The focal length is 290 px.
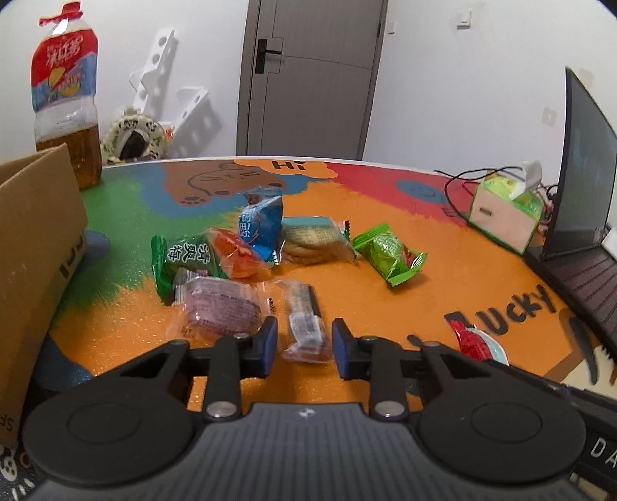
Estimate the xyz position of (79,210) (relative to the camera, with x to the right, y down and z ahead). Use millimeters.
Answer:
(-183, -38, 177)

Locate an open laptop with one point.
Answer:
(579, 215)

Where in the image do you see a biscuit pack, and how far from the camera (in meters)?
[314,242], 0.225 meters

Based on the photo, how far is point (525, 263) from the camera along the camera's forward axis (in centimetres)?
28.1

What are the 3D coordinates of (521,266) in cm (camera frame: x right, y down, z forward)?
(26.1, 1.2, 27.4)

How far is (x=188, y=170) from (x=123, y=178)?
10.3 centimetres

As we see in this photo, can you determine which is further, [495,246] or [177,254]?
[495,246]

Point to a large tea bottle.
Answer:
(65, 103)

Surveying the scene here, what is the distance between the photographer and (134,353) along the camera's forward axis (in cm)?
14.0

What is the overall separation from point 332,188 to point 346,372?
30.8 cm

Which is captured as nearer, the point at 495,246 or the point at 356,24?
the point at 495,246

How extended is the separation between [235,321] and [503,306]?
8.90 inches

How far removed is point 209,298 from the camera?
148 millimetres

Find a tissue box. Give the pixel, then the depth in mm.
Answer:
(505,212), 292 mm

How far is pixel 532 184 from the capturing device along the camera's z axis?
0.265 meters

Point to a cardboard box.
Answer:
(34,251)

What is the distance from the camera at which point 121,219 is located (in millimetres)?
260

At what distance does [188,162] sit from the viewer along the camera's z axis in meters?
0.422

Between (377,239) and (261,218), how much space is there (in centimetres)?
9.4

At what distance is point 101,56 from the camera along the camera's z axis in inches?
43.21

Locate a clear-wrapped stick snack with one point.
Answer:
(304, 328)

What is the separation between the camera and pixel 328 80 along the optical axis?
1.575 metres

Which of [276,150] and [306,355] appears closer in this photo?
[306,355]
